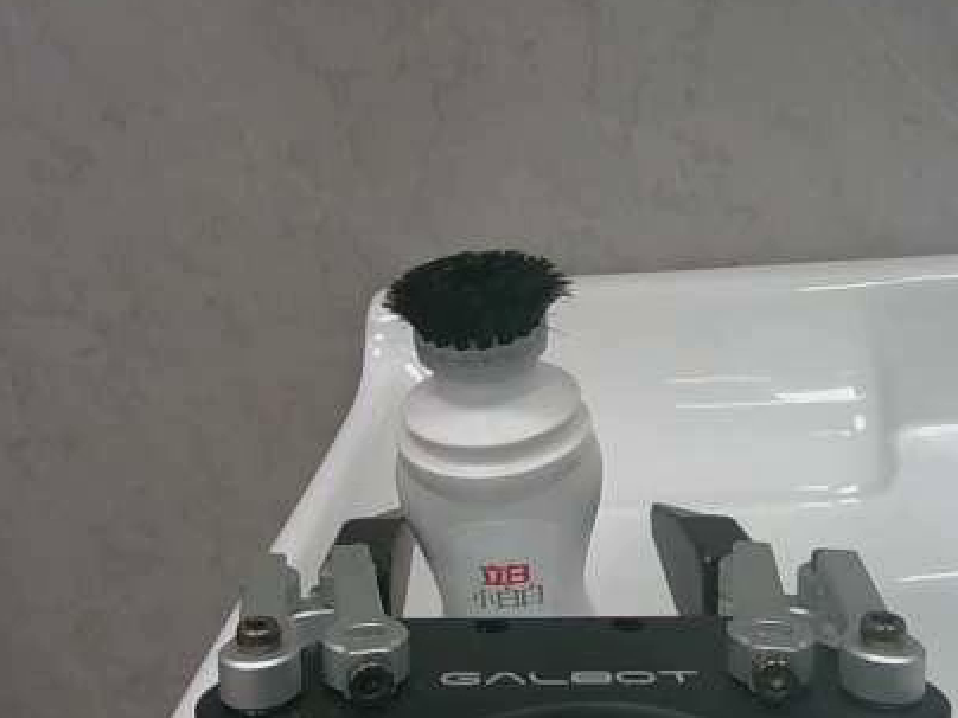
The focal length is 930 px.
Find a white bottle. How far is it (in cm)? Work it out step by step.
Position in the image: (499, 458)
Edges: (397, 470), (601, 470)
Size in pixels = 601 - 397 = 204 px
True size ≈ 4.0 cm
Depth = focal length × true size / size in pixels = 930 × 4.0 / 204 = 18.2 cm
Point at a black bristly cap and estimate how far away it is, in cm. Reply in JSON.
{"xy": [473, 299], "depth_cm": 17.1}
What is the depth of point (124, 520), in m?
0.498
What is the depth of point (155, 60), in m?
0.399
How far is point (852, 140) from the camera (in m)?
0.377
